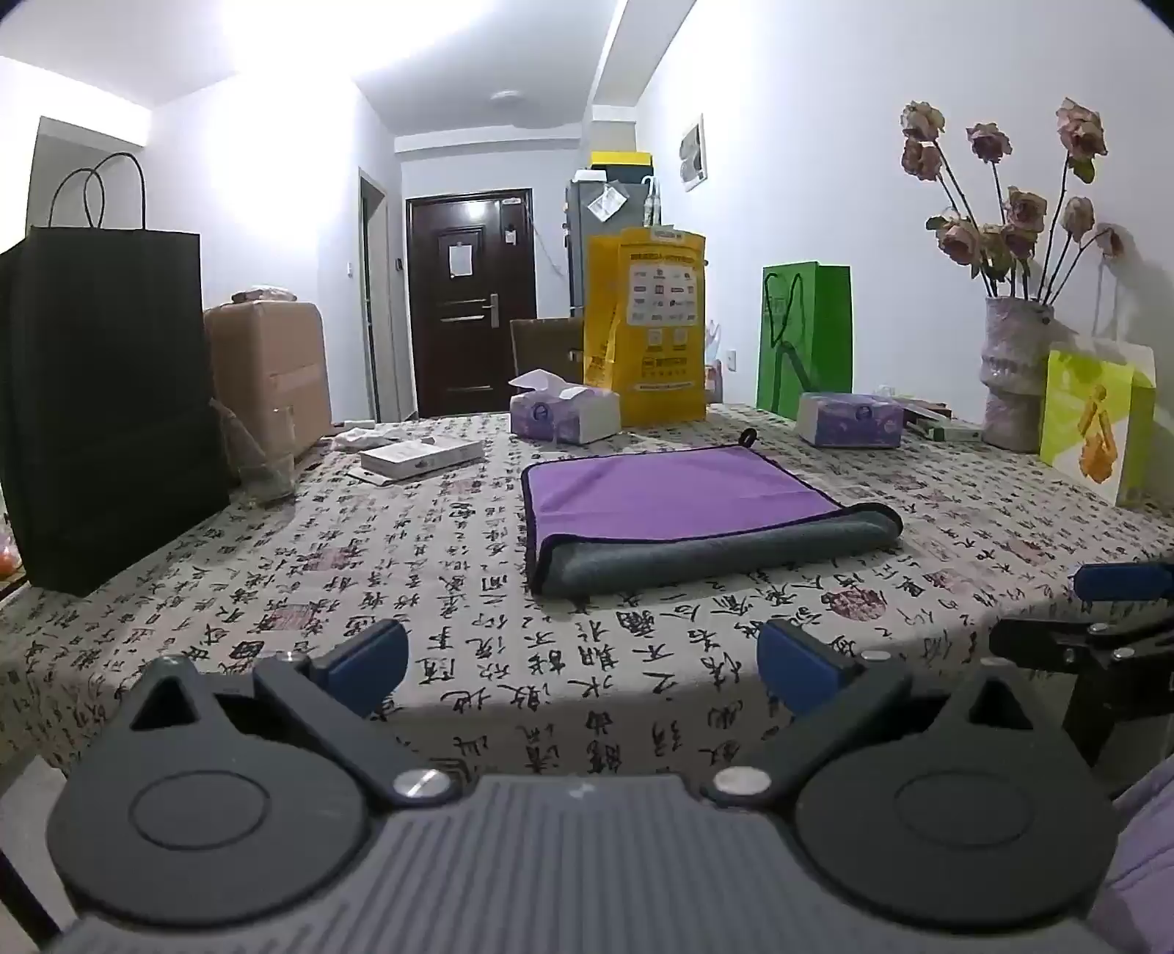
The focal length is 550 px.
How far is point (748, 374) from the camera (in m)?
2.07
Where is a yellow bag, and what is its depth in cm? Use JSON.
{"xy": [646, 331], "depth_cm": 77.8}
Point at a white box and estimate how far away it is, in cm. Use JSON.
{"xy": [419, 457], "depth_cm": 62.1}
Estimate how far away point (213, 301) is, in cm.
213.2
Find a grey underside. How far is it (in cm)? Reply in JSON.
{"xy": [709, 558], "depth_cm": 36.6}
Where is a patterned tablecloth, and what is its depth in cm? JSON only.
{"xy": [441, 588], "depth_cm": 36.2}
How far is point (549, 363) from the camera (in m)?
1.51
